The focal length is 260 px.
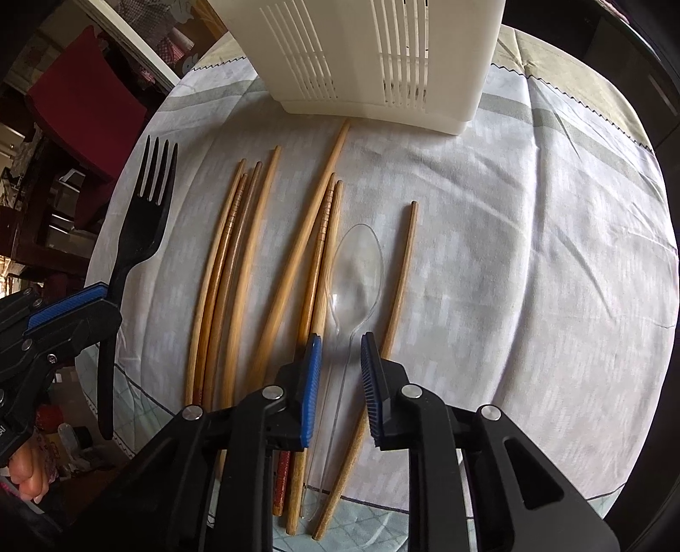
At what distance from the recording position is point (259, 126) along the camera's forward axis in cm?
17.0

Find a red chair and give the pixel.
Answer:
(80, 98)

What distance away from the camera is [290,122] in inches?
6.45

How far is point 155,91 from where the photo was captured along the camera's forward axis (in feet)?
3.827

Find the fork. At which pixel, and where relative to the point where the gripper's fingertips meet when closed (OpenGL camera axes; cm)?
[144,229], offset (-8.2, 5.8, 4.3)

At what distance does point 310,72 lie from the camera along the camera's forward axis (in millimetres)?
115

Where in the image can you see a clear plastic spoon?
(356, 271)

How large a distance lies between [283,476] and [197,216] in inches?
7.25

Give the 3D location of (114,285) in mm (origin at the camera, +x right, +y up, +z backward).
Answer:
(-96, -2, -82)

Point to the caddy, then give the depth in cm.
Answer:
(365, 55), 9.4 cm

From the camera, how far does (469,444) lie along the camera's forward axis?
0.063 metres

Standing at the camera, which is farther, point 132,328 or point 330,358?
point 132,328

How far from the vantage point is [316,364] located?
10.5 cm

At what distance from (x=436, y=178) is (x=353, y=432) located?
0.490ft

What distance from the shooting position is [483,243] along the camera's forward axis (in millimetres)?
125

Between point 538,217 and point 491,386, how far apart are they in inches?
3.98

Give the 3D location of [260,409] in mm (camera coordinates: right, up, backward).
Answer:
(-23, -39, -70)

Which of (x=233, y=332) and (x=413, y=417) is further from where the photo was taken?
(x=233, y=332)

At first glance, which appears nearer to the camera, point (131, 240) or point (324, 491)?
point (131, 240)

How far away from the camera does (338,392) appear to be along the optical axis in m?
0.130

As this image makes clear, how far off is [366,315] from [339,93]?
13.2 cm
